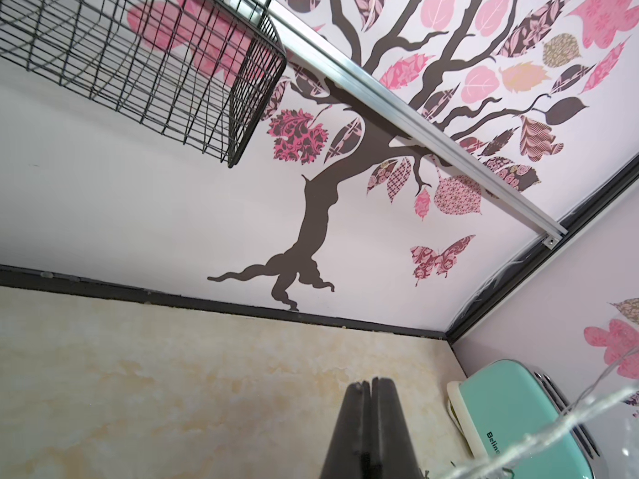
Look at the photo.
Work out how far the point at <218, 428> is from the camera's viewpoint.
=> 43.0 centimeters.
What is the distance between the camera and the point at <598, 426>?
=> 60.7 centimeters.
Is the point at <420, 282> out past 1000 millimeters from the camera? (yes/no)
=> No.
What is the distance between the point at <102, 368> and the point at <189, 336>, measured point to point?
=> 10.6 centimeters.
